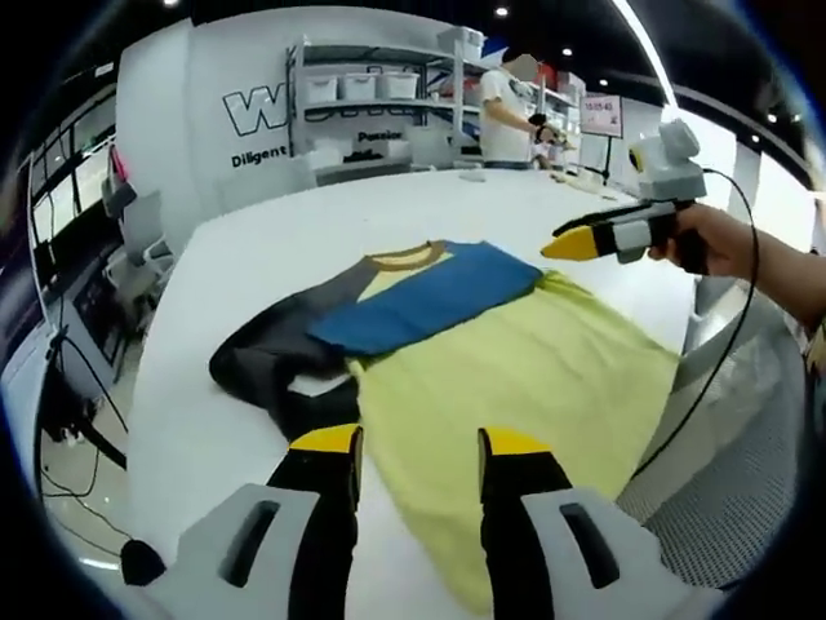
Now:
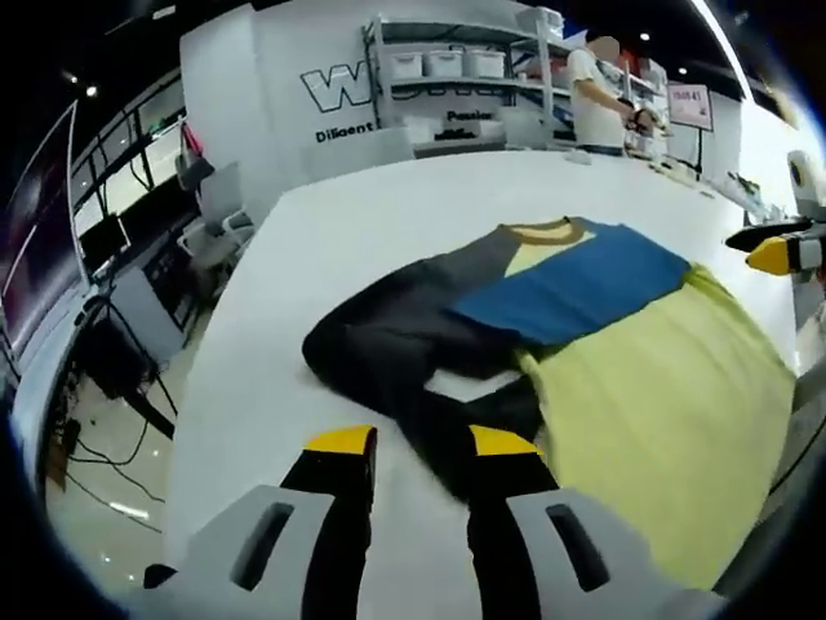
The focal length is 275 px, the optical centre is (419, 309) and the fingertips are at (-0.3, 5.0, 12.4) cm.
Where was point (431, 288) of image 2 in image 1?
[299, 315]
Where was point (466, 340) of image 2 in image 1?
[316, 354]
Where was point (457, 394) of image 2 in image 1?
[310, 392]
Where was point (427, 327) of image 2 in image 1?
[291, 346]
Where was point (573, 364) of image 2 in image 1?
[396, 367]
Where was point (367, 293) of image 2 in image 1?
[254, 322]
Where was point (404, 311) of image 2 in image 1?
[278, 335]
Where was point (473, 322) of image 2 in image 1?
[319, 340]
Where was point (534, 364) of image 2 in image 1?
[359, 368]
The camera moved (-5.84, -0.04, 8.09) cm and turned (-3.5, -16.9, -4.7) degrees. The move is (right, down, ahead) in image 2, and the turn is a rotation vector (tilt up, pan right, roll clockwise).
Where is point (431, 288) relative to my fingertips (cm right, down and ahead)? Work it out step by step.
Same point in image 1: (299, 315)
Lens distortion: too large to triangulate
Estimated depth ≈ 25.2 cm
Right of the camera = (x - centre x) * depth / focal length = (431 - 419) * 25.2 / 275 = 1.1 cm
Down from the camera = (y - centre y) * depth / focal length = (288 - 309) * 25.2 / 275 = -1.9 cm
Offset = (right, down, depth) - fingertips = (1.1, -1.9, 25.2) - (-0.3, 5.0, 12.4) = (1.4, -6.9, 12.8) cm
If I closed now, would that point be between the fingertips? no
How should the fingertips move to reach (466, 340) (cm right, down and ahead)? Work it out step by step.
Same point in image 1: (316, 354)
Lens distortion: too large to triangulate
Estimated depth ≈ 18.6 cm
Right of the camera = (x - centre x) * depth / focal length = (466 - 419) * 18.6 / 275 = 3.2 cm
Down from the camera = (y - centre y) * depth / focal length = (340 - 309) * 18.6 / 275 = 2.1 cm
Offset = (right, down, depth) - fingertips = (3.2, 2.1, 18.6) - (-0.3, 5.0, 12.4) = (3.5, -2.9, 6.2) cm
If I closed now, would that point be between the fingertips? no
